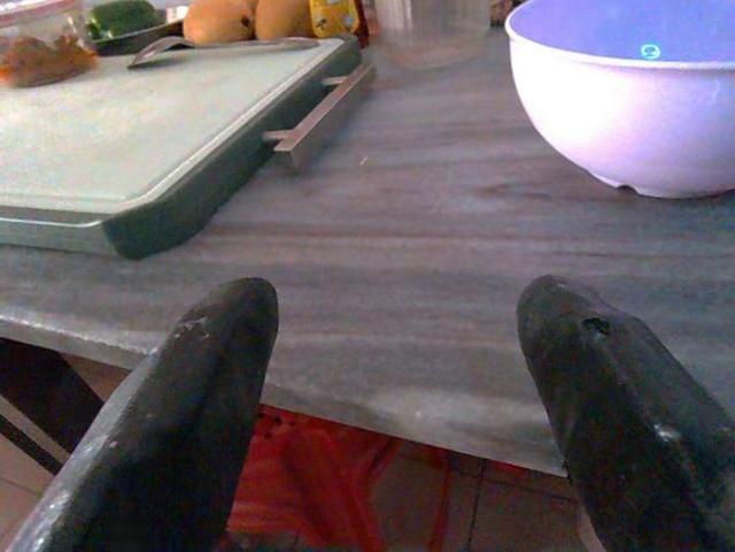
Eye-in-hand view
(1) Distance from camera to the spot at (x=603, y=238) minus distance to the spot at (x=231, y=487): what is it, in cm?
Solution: 10.0cm
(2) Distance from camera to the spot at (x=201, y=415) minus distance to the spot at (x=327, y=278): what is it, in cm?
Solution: -12.2cm
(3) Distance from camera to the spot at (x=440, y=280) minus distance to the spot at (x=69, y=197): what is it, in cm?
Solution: -5.8cm
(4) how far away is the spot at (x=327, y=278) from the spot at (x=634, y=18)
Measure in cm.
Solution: 20.1cm
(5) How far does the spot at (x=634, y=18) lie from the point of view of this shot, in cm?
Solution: 22.8cm
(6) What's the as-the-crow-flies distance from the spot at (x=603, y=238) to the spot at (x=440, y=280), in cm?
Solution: 6.5cm
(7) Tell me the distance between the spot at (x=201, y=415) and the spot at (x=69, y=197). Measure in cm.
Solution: 21.8cm
